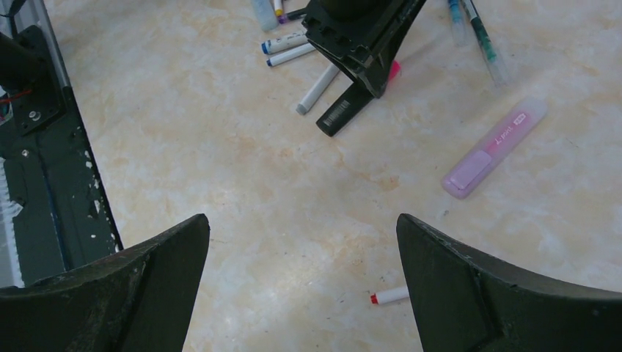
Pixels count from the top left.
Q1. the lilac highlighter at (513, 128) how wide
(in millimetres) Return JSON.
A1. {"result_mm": 26}

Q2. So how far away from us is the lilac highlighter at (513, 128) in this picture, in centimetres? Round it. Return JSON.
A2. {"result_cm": 28}

